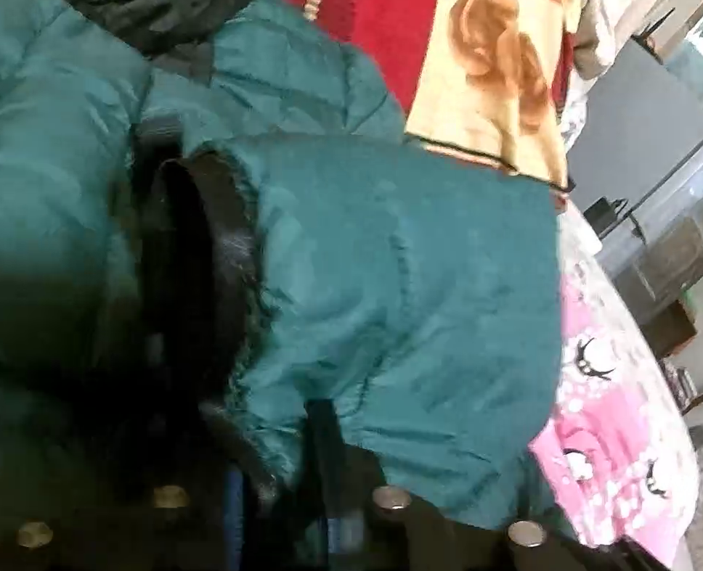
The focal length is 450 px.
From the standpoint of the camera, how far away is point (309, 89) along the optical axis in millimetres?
270

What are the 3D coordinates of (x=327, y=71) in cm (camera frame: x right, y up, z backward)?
(-1.2, 14.6, -28.3)

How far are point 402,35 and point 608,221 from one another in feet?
2.06

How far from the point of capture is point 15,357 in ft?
0.26

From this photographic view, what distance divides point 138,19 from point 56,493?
22.2 cm

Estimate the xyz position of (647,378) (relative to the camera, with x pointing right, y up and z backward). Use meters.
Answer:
(0.420, -0.119, -0.518)

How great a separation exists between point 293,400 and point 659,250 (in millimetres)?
2549

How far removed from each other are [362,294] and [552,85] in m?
0.56

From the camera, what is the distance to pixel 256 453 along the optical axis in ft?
0.30

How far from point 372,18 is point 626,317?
57.7 centimetres

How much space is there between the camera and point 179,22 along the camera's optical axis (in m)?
0.20

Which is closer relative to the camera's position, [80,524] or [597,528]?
[80,524]

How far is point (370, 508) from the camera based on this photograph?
0.08m

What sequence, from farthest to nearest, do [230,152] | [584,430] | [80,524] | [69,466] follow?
[584,430], [230,152], [69,466], [80,524]

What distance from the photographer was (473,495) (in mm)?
179

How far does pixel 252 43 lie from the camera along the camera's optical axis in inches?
9.48

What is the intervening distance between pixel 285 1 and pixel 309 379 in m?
0.28

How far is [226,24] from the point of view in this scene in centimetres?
22.9

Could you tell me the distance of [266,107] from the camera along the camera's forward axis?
245 millimetres

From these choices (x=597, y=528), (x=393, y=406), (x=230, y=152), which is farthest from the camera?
(x=597, y=528)

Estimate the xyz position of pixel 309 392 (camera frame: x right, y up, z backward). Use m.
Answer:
(-0.010, -0.027, -0.110)

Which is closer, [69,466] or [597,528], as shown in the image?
[69,466]
